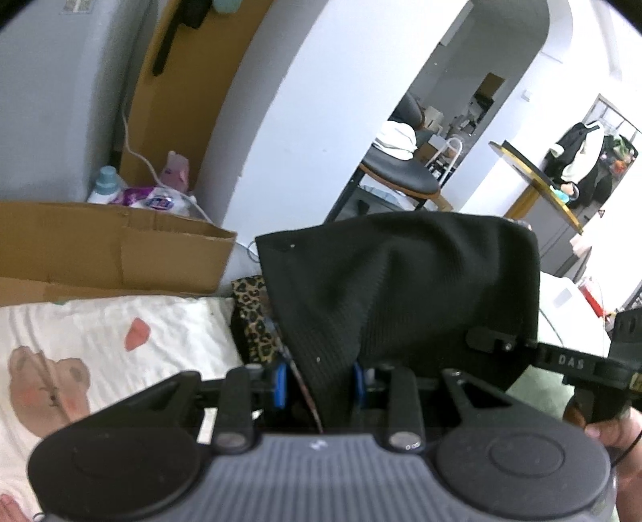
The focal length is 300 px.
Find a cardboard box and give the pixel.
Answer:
(120, 249)

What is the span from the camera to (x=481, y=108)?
2734 millimetres

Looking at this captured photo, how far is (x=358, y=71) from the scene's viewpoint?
0.391 m

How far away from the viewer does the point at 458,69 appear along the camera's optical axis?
8.761ft

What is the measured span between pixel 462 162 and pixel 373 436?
227.9cm

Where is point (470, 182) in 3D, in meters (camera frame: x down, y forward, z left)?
(-0.665, 1.854, -1.079)

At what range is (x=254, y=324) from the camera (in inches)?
22.06

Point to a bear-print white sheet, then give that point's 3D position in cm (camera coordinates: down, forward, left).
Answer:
[100, 341], at (13.4, 43.6, 43.5)

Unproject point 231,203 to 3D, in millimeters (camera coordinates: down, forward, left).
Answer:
(-129, 509, 169)

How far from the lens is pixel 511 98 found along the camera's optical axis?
1.453 m

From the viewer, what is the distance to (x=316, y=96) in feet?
1.334

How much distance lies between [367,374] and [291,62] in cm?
44.1

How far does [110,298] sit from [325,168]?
52.9 cm

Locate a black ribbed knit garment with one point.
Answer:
[401, 281]

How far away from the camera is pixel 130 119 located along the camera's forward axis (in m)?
0.529

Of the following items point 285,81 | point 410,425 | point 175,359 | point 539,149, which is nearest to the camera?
point 410,425

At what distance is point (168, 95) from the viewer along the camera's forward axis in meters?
0.537

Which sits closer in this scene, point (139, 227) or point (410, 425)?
point (410, 425)

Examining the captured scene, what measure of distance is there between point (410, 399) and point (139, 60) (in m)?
0.851

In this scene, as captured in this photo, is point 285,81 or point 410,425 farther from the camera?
point 285,81
